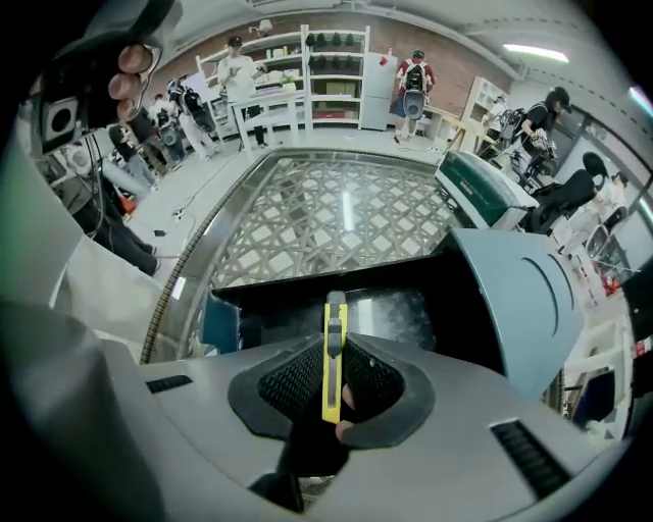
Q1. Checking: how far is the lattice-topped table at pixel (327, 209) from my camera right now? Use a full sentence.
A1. The depth of the lattice-topped table at pixel (327, 209) is 231 mm.

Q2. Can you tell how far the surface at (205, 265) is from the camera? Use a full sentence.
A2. As far as I can tell, the surface at (205, 265) is 180 mm from the camera.

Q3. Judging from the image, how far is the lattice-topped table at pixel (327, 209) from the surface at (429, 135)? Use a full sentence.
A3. The lattice-topped table at pixel (327, 209) and the surface at (429, 135) are 4257 mm apart.

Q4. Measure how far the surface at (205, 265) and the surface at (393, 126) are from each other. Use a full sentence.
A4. The vector from the surface at (205, 265) to the surface at (393, 126) has a length of 4285 mm.

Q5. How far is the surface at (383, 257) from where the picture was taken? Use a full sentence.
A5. The surface at (383, 257) lies at roughly 187 mm from the camera.

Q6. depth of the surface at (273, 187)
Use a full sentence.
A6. From the lens, the surface at (273, 187) is about 266 mm away.

